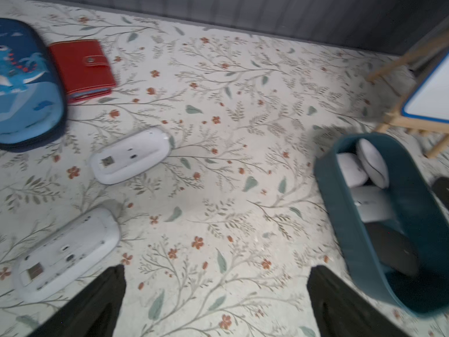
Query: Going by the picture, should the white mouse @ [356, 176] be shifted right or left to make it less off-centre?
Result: left
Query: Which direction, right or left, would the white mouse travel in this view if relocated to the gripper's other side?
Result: left
